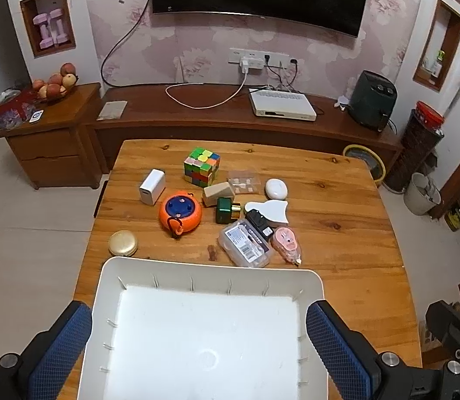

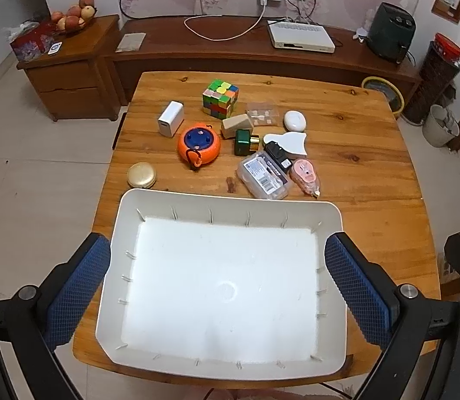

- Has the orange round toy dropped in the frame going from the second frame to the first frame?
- Yes.
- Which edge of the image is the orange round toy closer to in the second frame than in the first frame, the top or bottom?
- Top.
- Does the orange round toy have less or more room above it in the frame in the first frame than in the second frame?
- More.
